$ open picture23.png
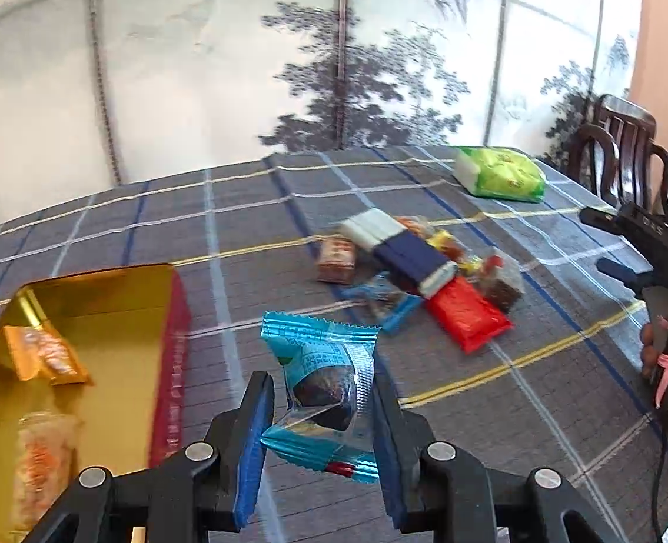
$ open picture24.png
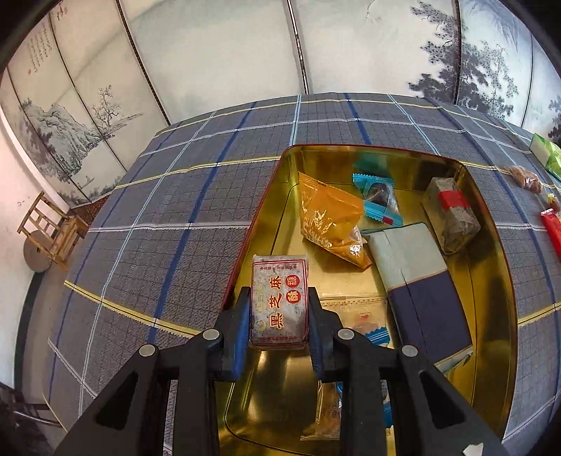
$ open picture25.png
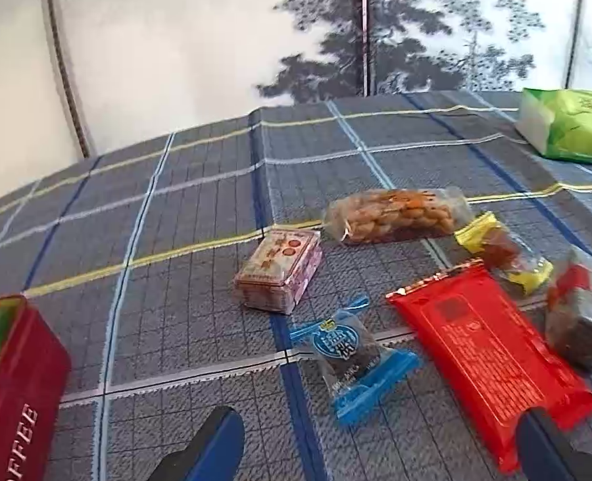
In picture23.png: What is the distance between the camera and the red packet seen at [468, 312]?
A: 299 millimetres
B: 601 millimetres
A

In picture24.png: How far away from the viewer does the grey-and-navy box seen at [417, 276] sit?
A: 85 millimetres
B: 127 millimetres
B

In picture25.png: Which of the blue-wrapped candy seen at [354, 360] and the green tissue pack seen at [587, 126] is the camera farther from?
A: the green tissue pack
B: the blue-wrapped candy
A

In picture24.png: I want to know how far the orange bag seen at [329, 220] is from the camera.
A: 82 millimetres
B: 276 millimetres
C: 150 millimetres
C

